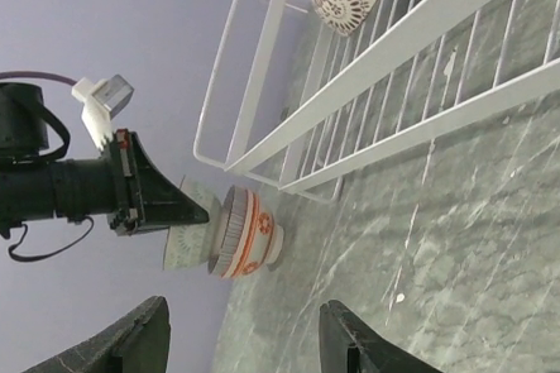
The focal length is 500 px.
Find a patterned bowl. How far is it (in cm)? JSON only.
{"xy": [249, 238], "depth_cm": 56.2}
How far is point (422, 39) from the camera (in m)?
0.162
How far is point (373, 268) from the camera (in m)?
0.365
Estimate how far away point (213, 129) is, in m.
0.838
